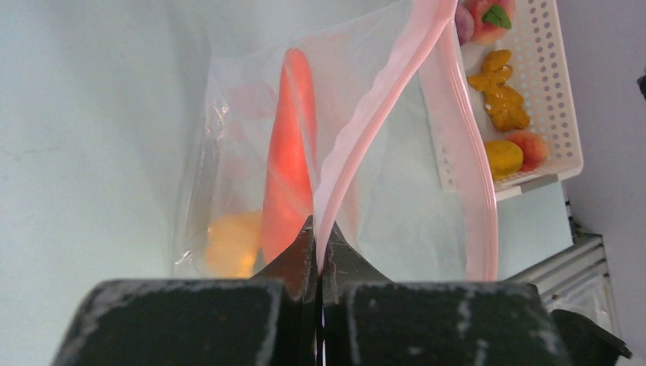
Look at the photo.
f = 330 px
Measured from the camera, point <619, 24> is 51.4 centimetres away.
Measured from the camera, point <192, 272> is 33.8 centimetres away.
Measured from the camera, point <113, 167> is 31.4 centimetres away.
Measured from the camera, point <462, 216> is 49.0 centimetres away.
Measured from the camera, point <68, 146> is 30.0 centimetres away.
Measured from the camera, point <625, 55> is 51.6 centimetres away.
The camera sees point <559, 266> at a depth of 57.0 centimetres.
